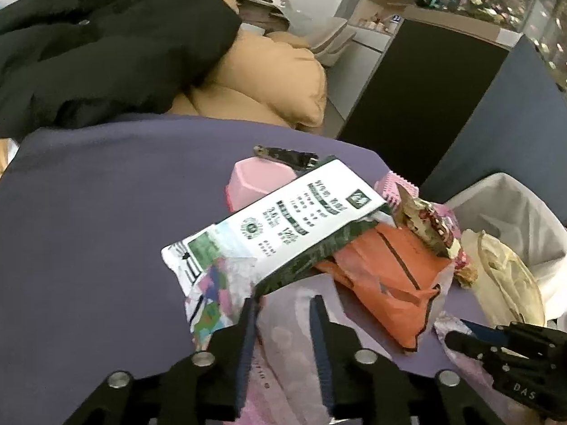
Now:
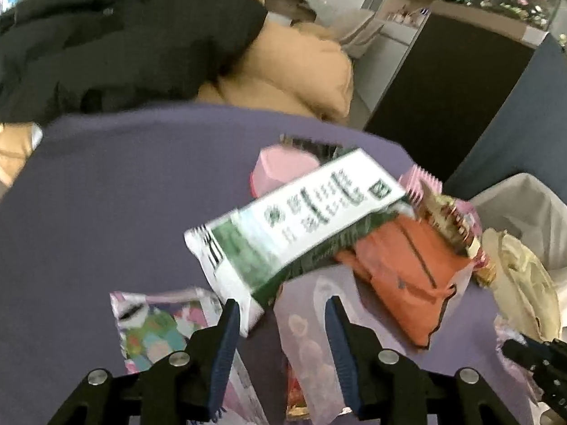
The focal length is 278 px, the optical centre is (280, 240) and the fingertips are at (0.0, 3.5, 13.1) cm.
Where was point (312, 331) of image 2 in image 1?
[297, 342]
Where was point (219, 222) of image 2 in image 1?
[195, 237]
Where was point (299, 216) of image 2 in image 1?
[276, 228]
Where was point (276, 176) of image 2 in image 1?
[253, 188]
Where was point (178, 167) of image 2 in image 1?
[154, 181]
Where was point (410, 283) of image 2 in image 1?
[393, 287]
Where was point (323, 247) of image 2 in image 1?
[302, 258]
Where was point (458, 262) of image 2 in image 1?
[440, 263]
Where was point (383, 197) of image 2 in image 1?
[362, 206]
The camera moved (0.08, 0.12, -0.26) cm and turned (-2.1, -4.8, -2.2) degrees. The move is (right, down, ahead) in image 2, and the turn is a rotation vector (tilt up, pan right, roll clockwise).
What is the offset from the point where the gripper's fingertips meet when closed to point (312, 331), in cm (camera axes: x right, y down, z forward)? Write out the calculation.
Same point in image 1: (297, 342)
Lens distortion: small
With the camera's turn undone = (297, 342) rotated by (2.1, 4.8, 2.2) degrees = (316, 332)
Shift in x = 316 - 312 = 4 px, too small to triangulate
Depth by eye ≈ 14.2 cm
Right of the camera ≈ 1.7 cm
Down from the camera ≈ 4.9 cm
Offset = (right, down, depth) - fingertips = (1.7, 4.9, 14.2) - (0.0, 3.5, 13.1) = (1.7, 1.4, 1.1) cm
Between the fingers? maybe
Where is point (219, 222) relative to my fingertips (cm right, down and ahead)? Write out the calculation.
Same point in image 1: (195, 237)
Lens distortion: small
With the camera's turn undone = (195, 237) rotated by (2.1, 4.8, 2.2) degrees = (220, 224)
Shift in y = 224 - 222 = 2 px, too small to triangulate
Depth by eye ≈ 18.3 cm
Right of the camera = (x - centre x) * depth / focal length = (219 - 280) * 18.3 / 278 = -4.0 cm
Down from the camera = (y - centre y) * depth / focal length = (222 - 240) * 18.3 / 278 = -1.2 cm
Offset = (right, down, depth) - fingertips = (-4.0, -1.2, 18.3) - (0.0, 3.5, 13.1) = (-4.0, -4.7, 5.2) cm
Between the fingers? no
